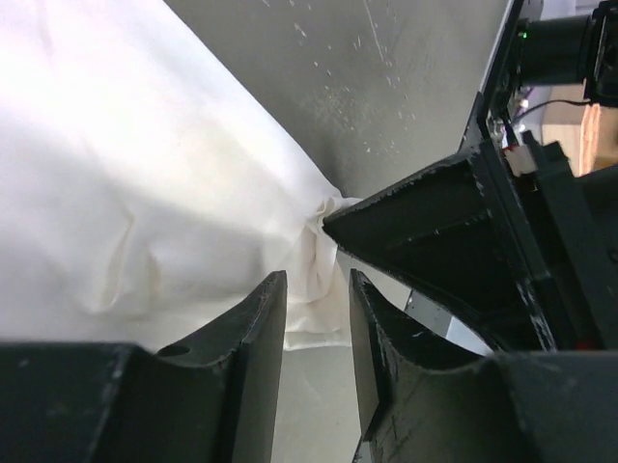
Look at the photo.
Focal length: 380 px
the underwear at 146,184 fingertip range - 7 cm
